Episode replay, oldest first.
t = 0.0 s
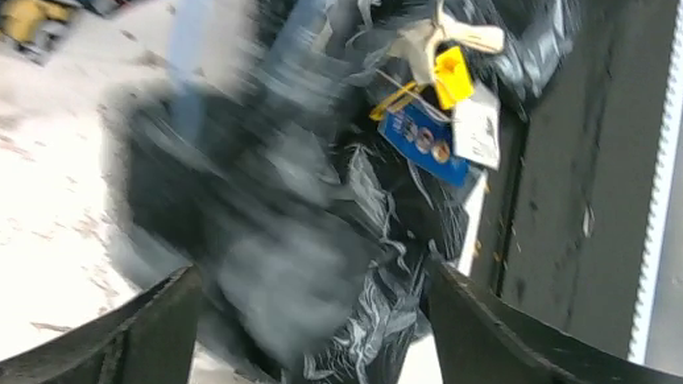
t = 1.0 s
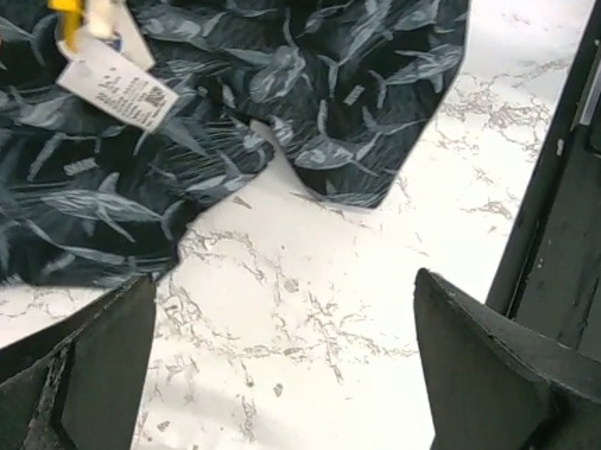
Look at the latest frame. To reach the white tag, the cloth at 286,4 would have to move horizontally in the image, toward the left.
